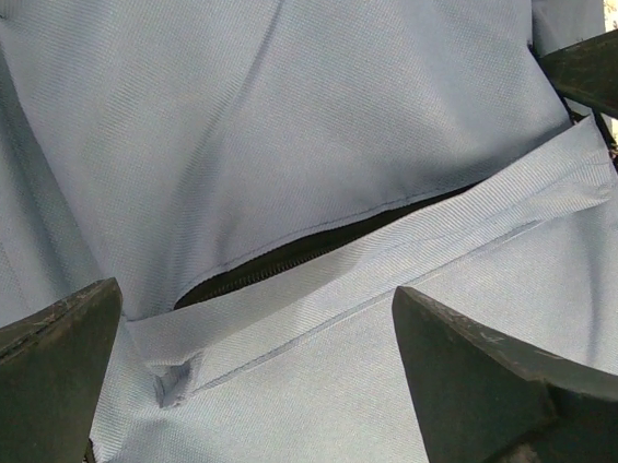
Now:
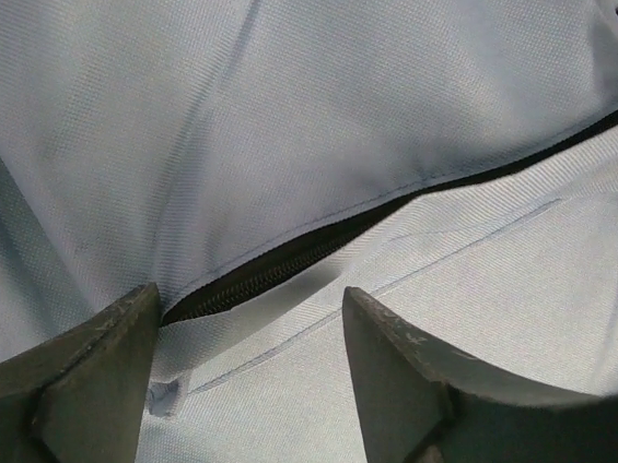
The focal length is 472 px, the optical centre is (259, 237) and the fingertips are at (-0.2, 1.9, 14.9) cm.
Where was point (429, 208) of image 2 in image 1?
[413, 218]
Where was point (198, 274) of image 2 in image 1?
[209, 266]
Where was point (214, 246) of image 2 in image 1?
[224, 243]
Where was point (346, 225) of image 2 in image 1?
[340, 232]
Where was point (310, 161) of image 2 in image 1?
[309, 176]
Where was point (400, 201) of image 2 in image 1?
[389, 216]
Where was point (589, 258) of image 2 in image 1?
[566, 279]
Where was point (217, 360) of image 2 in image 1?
[225, 355]
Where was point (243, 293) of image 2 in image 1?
[250, 285]
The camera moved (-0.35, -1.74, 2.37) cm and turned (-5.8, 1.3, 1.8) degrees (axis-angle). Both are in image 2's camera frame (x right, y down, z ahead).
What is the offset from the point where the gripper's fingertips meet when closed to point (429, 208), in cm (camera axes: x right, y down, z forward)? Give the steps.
Match in image 1: (413, 218)
Lens distortion: small
With the camera's turn undone = (413, 218) rotated by (5.8, -1.3, -1.8) degrees = (401, 165)
Shift in y = 165 - 208 = -43 px
Pixels from centre = 165 - 237 = -72 px
Depth = (focal length * move down - pixels from centre * move ahead) / shift = (472 * (-1.74) - (-72) * 2.37) / (-43) = (-821.28 - (-170.64)) / (-43) = -650.64 / (-43) = 15.1 cm
Right of the camera = (x - centre x) * depth / focal length = (429 - 259) * 15.1 / 472 = 5.4 cm
Down from the camera = (y - centre y) * depth / focal length = (208 - 237) * 15.1 / 472 = -0.9 cm
Offset = (right, down, depth) - fingertips = (5.4, -0.9, 15.1) - (-0.2, 1.9, 14.9) = (5.6, -2.8, 0.2) cm
Between the fingers? no
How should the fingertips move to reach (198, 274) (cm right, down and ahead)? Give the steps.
Match in image 1: (209, 266)
Lens distortion: small
With the camera's turn undone = (209, 266) rotated by (5.8, -1.3, -1.8) degrees = (198, 220)
Shift in y = 220 - 274 = -54 px
Pixels from centre = 220 - 237 = -17 px
Depth = (focal length * move down - pixels from centre * move ahead) / shift = (472 * (-1.74) - (-17) * 2.37) / (-54) = (-821.28 - (-40.29)) / (-54) = -780.99 / (-54) = 14.5 cm
Right of the camera = (x - centre x) * depth / focal length = (198 - 259) * 14.5 / 472 = -1.9 cm
Down from the camera = (y - centre y) * depth / focal length = (274 - 237) * 14.5 / 472 = 1.1 cm
Offset = (right, down, depth) - fingertips = (-1.9, 1.1, 14.5) - (-0.2, 1.9, 14.9) = (-1.7, -0.8, -0.4) cm
Between the fingers? yes
